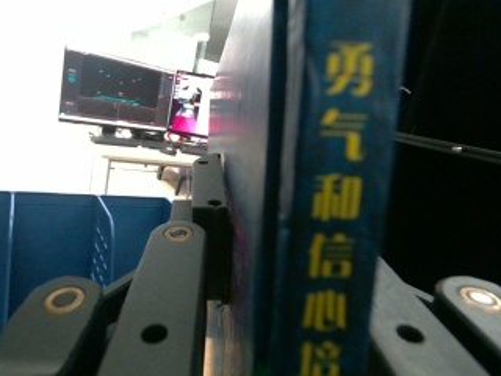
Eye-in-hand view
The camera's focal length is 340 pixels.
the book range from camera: 0.047 metres
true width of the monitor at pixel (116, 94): 0.344 metres
